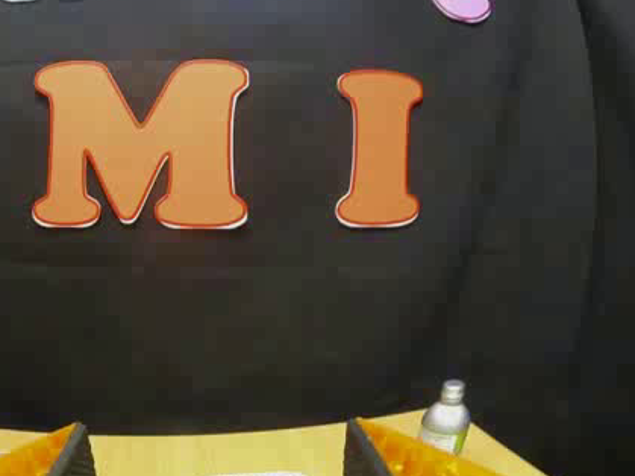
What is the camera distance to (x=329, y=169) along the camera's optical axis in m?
0.822

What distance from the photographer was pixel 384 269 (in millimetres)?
863

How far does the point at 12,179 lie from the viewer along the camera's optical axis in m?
0.694

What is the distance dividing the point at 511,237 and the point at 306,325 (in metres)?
0.436

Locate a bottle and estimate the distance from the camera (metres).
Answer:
(444, 417), 0.515 metres

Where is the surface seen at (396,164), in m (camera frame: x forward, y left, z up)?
(0.852, -0.140, 0.144)

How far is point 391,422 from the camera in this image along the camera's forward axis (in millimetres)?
779

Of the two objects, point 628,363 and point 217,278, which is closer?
point 217,278

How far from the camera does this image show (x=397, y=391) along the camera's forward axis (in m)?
0.904

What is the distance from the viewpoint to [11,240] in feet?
2.304

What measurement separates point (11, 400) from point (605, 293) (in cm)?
117.9

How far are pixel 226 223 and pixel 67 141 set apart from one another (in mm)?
303

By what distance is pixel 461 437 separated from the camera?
51.1 centimetres

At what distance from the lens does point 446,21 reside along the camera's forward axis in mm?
864

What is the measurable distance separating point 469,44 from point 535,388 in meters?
0.814

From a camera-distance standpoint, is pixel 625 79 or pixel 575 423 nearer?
pixel 625 79

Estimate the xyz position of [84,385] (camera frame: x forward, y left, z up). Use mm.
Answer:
(752, 389, -298)

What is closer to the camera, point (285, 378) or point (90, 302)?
point (90, 302)
